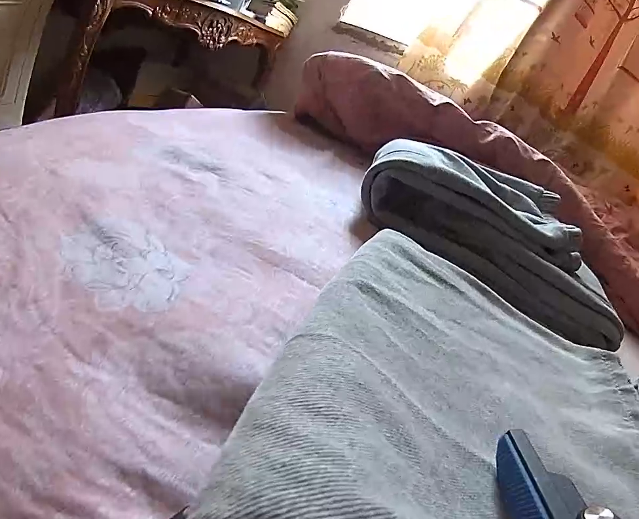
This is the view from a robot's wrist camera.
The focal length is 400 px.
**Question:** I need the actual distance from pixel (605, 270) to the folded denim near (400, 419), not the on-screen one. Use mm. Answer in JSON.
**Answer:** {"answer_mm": 562}

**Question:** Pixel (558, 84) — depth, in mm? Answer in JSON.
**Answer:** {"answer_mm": 1159}

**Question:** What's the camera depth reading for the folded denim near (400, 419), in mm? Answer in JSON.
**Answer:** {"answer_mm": 103}

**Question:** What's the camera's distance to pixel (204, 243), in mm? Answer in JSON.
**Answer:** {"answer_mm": 211}

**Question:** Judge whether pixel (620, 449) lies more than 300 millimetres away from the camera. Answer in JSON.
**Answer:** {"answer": false}

